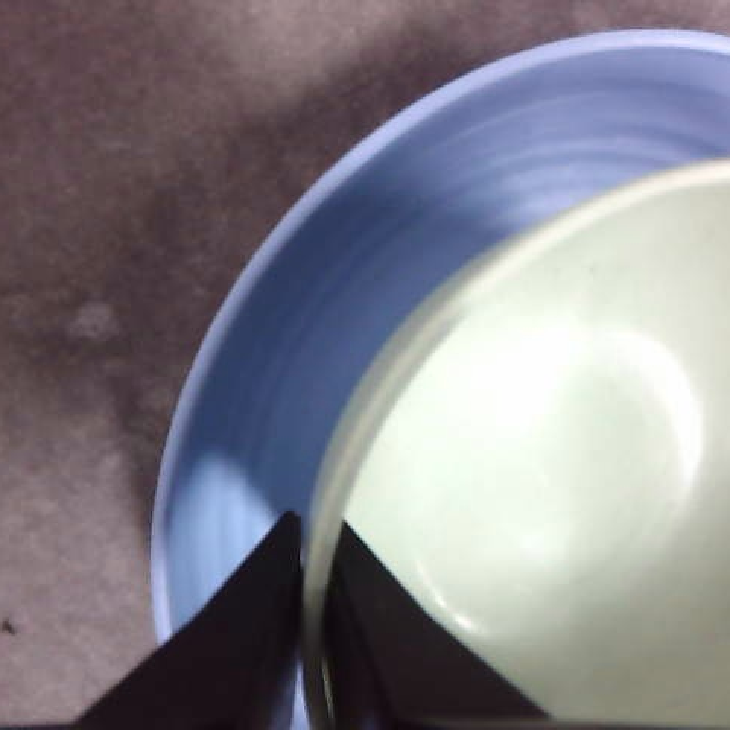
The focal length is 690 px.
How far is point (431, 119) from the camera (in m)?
0.148
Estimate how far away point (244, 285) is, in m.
0.139
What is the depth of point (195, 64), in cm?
13.8
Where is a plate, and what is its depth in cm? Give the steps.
Position in the image: (271, 365)
Edge pixels: (160, 470), (718, 36)
Apparent span = √((718 - 160)² + (470 - 36)²) = 707 px
Actual span ≈ 16.1 cm
Distance from the camera = focal length × actual span / apparent span = 690 × 16.1 / 707 = 15.7 cm
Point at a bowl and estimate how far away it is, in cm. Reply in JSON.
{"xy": [560, 455], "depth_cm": 16.3}
